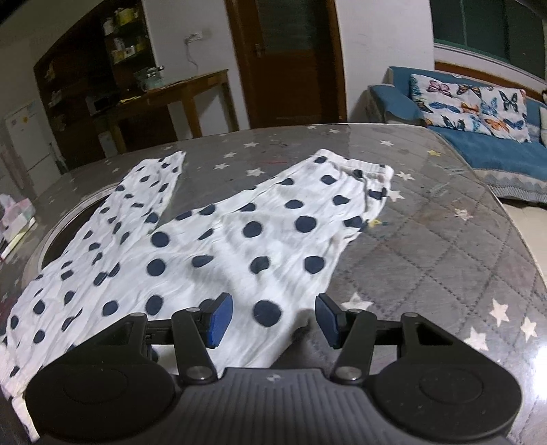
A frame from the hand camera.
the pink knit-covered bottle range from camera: Not in frame
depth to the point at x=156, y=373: 5.2 cm
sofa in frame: 1
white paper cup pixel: Can't see any white paper cup
